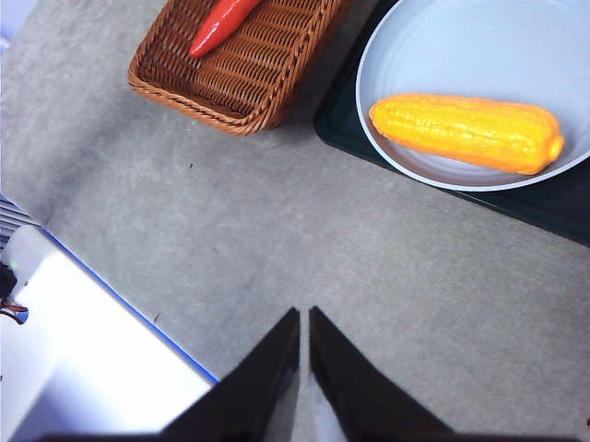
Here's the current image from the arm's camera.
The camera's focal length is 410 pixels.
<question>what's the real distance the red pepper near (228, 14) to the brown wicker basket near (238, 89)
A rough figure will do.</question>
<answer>8 cm</answer>
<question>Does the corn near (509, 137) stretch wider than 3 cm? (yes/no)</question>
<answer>yes</answer>
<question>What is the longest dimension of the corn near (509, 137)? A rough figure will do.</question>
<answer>13 cm</answer>
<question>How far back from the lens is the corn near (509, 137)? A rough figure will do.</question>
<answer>27 cm</answer>
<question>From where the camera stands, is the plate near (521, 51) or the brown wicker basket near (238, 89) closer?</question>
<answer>the plate</answer>
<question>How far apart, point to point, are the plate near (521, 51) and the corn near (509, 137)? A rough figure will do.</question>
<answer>10 cm</answer>
